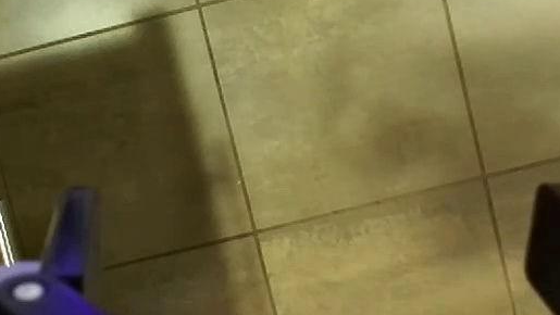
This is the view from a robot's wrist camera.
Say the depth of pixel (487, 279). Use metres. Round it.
That's 1.28 m.

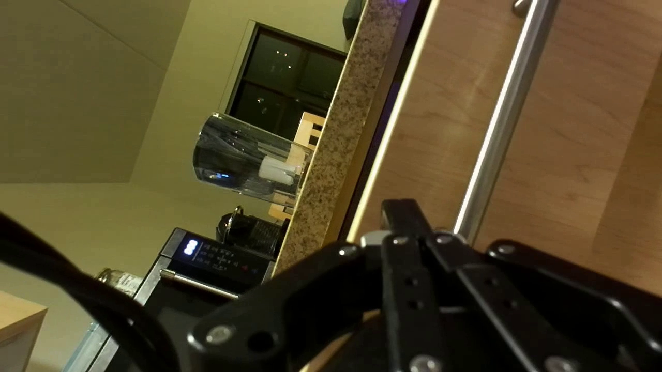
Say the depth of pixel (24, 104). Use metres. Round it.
That's 3.22 m.

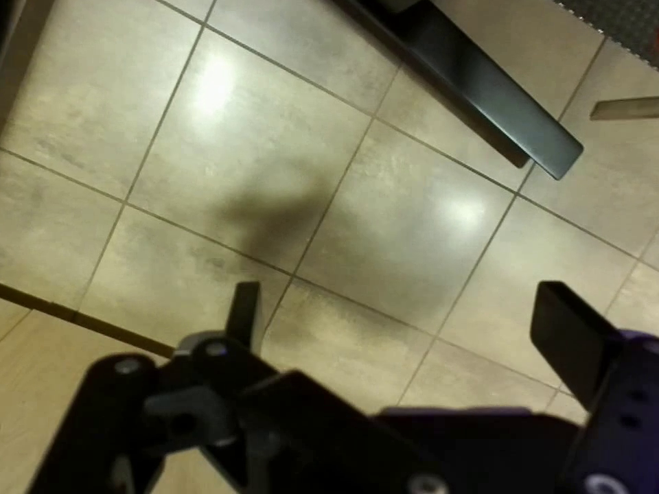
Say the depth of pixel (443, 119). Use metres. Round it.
That's 1.01 m.

